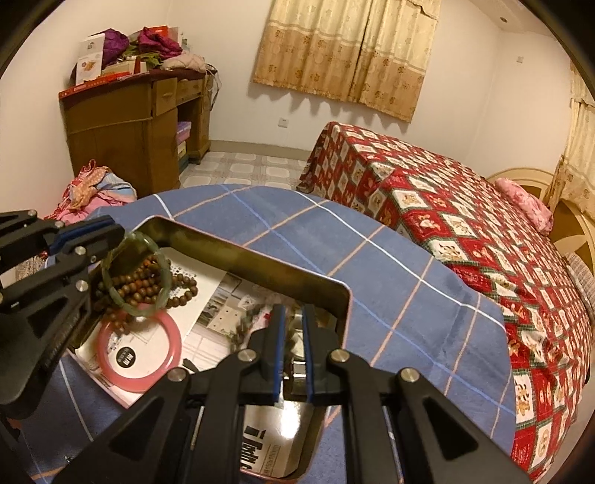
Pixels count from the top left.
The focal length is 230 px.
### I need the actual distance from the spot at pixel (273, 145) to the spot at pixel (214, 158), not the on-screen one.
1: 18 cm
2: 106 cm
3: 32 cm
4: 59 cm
4

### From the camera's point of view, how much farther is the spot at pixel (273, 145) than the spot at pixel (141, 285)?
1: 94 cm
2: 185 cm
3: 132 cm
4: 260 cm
2

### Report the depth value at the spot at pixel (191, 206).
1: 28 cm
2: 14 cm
1

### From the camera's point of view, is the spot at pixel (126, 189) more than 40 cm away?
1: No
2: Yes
2

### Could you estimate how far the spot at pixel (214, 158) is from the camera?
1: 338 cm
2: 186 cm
2

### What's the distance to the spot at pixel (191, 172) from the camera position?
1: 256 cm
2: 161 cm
2

